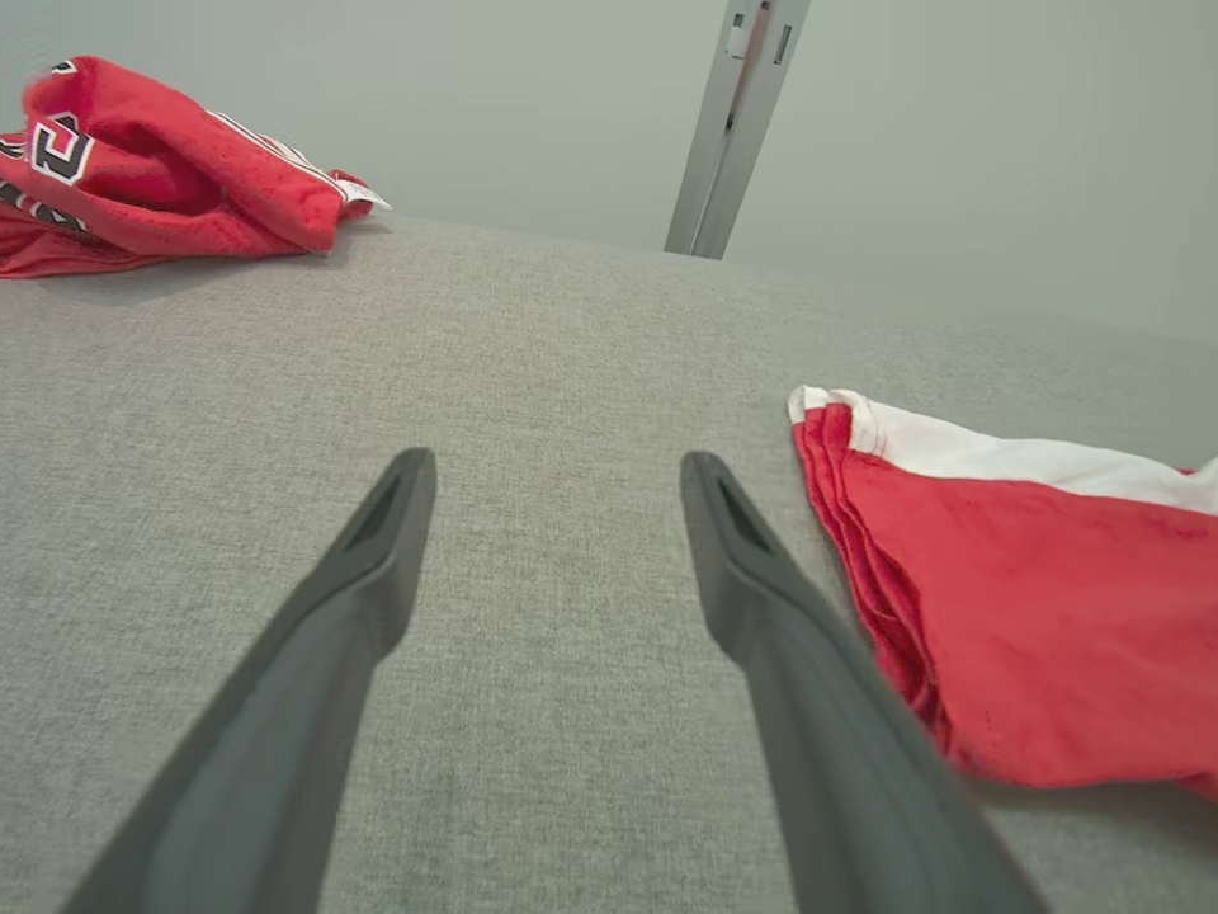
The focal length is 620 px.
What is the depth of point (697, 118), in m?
0.659
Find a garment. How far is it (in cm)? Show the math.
Pixel: (136, 182)
Endpoints: (86, 57), (109, 270)
Size in the image = √((109 - 86)² + (270 - 57)²) = 214 px
Physical size ≈ 9.9 cm
Depth = focal length × physical size / size in the image = 620 × 9.9 / 214 = 28.7 cm
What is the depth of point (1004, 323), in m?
0.426
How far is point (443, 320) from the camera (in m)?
0.311
